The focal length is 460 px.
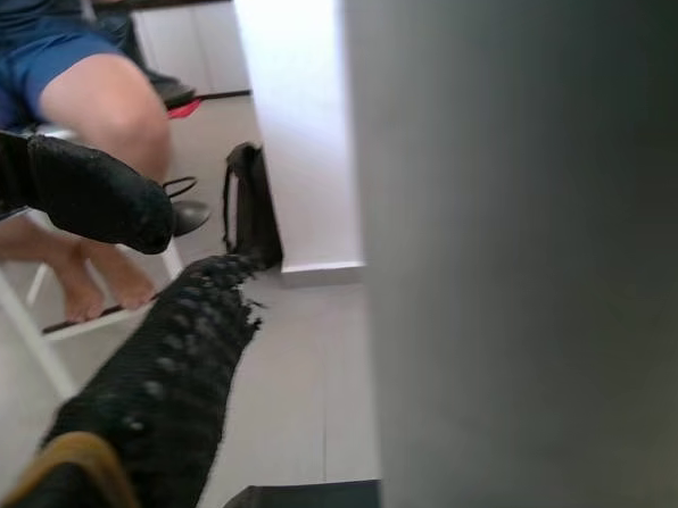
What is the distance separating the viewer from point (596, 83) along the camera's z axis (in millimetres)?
101

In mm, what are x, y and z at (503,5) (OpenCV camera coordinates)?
(38, -57, 104)

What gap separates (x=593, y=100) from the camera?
0.10 meters

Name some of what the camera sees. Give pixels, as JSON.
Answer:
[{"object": "leg", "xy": [526, 249]}]

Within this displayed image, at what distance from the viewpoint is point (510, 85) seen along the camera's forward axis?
107 millimetres

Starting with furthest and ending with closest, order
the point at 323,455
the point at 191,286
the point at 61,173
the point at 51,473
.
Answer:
the point at 323,455
the point at 61,173
the point at 191,286
the point at 51,473

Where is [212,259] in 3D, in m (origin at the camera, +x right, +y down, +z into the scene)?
(-0.025, 0.001, 0.093)

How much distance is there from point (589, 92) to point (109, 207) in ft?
0.45

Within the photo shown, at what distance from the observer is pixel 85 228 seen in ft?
0.52

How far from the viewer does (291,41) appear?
939 mm

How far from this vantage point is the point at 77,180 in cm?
15.0

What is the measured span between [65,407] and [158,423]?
0.01 meters

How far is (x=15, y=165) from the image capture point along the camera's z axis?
15.2 centimetres

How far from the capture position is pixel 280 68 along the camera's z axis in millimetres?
971

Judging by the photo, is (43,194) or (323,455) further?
(323,455)

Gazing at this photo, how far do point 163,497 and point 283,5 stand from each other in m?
0.99

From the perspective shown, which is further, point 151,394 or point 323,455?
point 323,455
